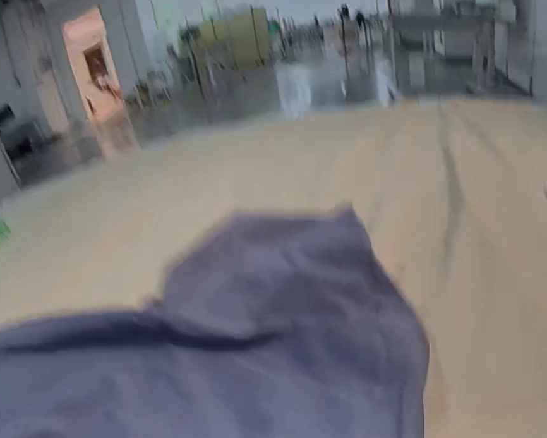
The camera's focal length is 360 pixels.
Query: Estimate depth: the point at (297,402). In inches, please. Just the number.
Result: 8.2
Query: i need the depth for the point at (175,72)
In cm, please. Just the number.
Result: 634.9
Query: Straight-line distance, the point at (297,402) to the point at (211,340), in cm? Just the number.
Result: 9.1
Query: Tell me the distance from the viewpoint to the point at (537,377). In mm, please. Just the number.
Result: 175
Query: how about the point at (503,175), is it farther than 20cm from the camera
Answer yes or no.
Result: Yes
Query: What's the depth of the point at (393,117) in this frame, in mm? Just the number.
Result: 714
